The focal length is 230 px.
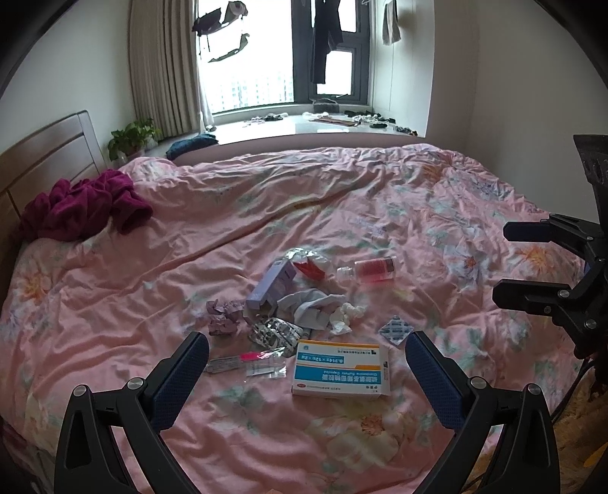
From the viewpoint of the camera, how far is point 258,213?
0.632 m

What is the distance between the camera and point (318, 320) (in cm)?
39.8

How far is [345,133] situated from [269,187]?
0.856m

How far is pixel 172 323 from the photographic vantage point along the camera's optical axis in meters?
0.391

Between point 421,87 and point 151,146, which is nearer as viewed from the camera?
point 421,87

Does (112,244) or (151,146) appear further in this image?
(151,146)

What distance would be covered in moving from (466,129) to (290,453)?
2.178 metres

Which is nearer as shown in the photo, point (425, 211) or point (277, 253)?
point (277, 253)

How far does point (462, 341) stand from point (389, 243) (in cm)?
28.6

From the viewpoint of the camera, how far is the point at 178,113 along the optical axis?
4.875 ft

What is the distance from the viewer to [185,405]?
275 mm

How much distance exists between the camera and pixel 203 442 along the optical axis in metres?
0.232

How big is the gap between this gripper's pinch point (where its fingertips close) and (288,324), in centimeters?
26.6

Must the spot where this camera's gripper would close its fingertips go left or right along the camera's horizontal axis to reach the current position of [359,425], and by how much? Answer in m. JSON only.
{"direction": "right", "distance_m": 0.076}

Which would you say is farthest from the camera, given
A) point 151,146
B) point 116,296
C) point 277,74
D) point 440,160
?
point 277,74

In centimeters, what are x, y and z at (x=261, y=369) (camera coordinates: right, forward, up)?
(-6.8, 33.1, -16.4)

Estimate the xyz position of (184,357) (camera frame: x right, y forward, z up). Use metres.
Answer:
(-0.053, 0.087, -0.042)

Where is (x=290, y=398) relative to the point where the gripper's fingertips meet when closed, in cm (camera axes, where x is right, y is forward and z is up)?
(-2.0, 16.0, -15.5)

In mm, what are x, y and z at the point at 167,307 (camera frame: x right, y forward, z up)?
(-285, 421, -91)

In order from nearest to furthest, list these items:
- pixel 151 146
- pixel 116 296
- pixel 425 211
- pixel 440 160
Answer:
pixel 116 296, pixel 425 211, pixel 440 160, pixel 151 146

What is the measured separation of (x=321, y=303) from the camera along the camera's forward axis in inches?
16.02

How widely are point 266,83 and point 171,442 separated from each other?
2.422 m

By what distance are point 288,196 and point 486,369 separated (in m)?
0.667

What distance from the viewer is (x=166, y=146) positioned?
135.4 cm

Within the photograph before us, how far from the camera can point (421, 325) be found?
0.375 metres

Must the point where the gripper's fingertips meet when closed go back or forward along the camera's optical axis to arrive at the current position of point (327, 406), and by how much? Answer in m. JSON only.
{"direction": "forward", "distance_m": 0.152}

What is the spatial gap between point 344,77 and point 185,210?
215.0 centimetres
